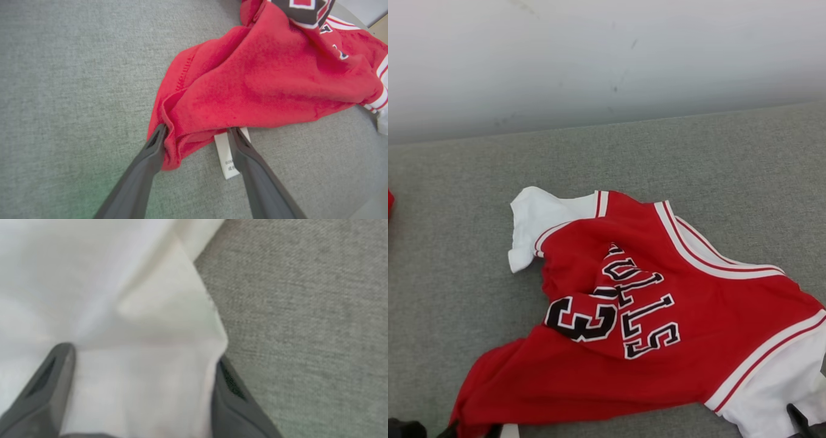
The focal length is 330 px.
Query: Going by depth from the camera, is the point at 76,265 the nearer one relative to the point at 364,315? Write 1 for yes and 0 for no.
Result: 1
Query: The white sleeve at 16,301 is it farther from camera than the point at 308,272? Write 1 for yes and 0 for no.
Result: 0
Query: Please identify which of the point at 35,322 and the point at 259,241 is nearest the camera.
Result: The point at 35,322
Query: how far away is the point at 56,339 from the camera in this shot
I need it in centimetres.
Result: 8.6 centimetres
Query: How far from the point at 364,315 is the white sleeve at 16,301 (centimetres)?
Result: 9.6 centimetres
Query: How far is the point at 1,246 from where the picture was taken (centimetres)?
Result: 7.1 centimetres
